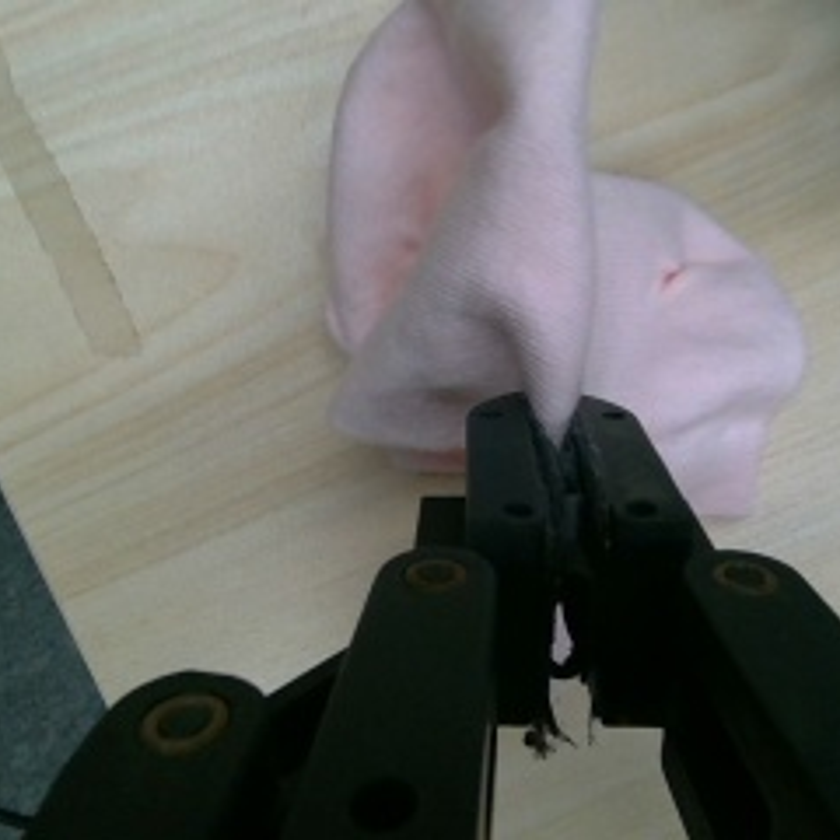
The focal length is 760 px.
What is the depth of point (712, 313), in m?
0.137
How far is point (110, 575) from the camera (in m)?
0.150
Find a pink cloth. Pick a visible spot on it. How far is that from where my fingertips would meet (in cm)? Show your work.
Where the fingertips would meet: pixel (544, 470), depth ≈ 11.4 cm
Pink cloth: pixel (537, 278), depth ≈ 9.7 cm
Ahead = object depth - fingertip depth = 9.7 - 11.4 = -1.7 cm
Right of the fingertips ≈ -0.2 cm
Down from the fingertips ≈ -2.6 cm
Distance = √(ahead² + right² + down²) = √((-1.7)² + (-0.2)² + (-2.6)²) = 3.1 cm
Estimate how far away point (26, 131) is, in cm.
14.3
